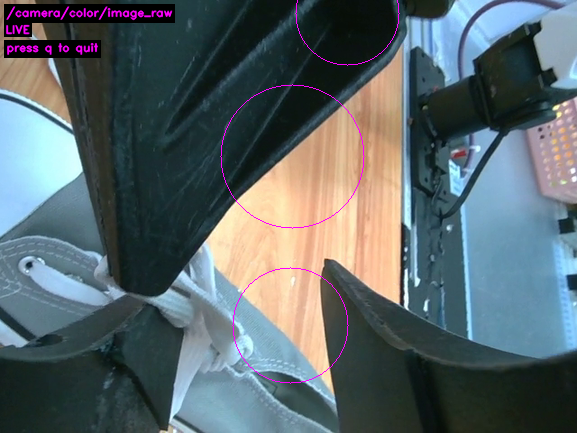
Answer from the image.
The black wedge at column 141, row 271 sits seven centimetres from the gripper's fingertips.
